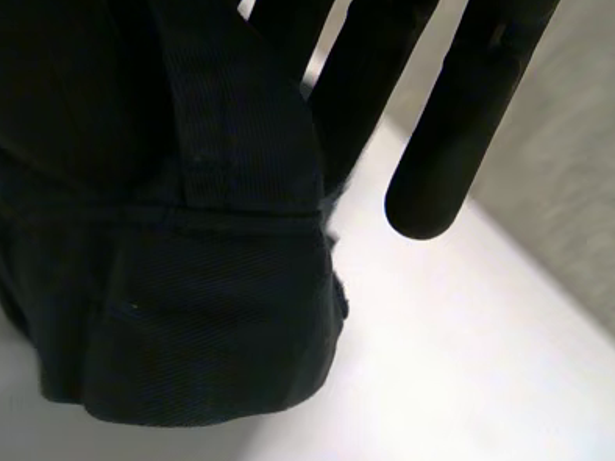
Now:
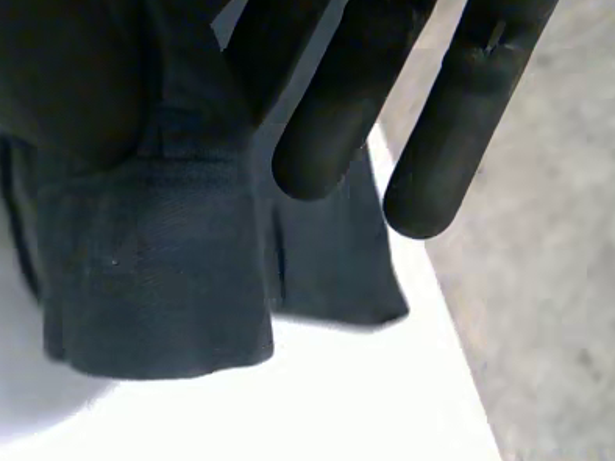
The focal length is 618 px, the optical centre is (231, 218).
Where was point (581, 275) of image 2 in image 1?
out of view
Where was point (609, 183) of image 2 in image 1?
out of view
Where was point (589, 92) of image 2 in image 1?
out of view
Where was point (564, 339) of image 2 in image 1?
out of view
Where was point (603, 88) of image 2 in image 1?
out of view
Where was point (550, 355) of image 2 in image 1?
out of view
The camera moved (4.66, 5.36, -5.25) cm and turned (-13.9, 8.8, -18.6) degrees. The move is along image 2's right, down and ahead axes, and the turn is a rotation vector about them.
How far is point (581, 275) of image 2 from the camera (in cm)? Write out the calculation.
Match in image 1: out of view, so can't triangulate
Depth ≈ 54.2 cm
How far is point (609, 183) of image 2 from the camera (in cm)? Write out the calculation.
Match in image 1: out of view, so can't triangulate
Depth ≈ 52.6 cm
